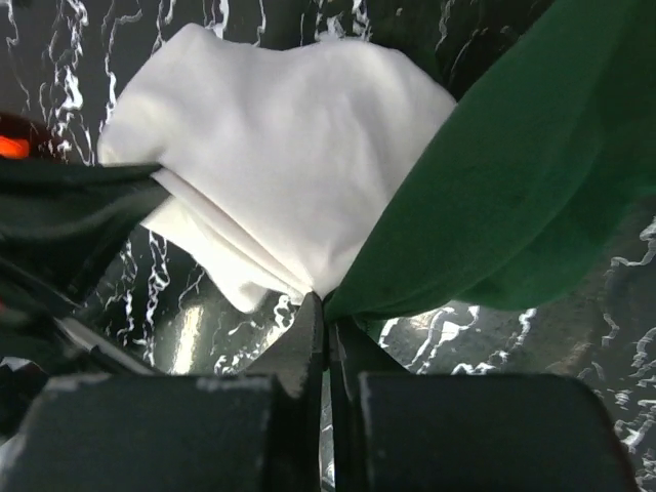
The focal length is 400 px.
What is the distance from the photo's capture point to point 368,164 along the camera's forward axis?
0.693ft

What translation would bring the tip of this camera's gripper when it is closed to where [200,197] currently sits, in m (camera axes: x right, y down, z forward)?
(-0.068, -0.047, 0.062)

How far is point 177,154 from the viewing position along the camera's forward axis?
21.3cm

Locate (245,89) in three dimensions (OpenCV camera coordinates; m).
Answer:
(-0.047, -0.087, 0.215)

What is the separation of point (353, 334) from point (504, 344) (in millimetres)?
267

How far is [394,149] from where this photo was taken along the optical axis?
214 millimetres

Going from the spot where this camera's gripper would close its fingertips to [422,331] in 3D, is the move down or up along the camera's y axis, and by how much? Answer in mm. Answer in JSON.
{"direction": "down", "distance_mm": 51}

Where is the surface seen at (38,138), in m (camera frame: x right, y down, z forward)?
(-0.336, -0.128, 0.454)

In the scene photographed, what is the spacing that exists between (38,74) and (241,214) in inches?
15.24

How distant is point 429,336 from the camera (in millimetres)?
349

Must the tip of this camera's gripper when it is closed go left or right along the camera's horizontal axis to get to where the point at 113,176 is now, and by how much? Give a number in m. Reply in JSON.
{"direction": "left", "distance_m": 0.099}

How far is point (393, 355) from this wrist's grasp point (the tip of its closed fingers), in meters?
0.240

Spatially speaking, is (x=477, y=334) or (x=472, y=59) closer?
(x=472, y=59)

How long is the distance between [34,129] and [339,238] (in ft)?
1.483

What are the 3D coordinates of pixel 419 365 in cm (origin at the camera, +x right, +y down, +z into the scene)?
(7.9, 10.4, 36.2)

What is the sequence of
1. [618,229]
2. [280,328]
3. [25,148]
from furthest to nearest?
[25,148] → [280,328] → [618,229]

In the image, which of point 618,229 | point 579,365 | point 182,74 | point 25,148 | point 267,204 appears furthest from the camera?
point 25,148

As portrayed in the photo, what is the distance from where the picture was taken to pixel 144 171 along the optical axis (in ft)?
0.657

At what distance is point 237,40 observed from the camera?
0.326 meters

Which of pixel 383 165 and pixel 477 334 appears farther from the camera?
pixel 477 334

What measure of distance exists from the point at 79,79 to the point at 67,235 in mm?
307

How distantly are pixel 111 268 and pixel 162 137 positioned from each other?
1.076ft

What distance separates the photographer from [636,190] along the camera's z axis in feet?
0.824

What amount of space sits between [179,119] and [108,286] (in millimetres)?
363

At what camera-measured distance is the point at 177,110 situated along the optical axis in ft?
0.701

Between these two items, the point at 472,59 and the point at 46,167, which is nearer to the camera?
the point at 46,167

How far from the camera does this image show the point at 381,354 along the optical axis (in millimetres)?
90
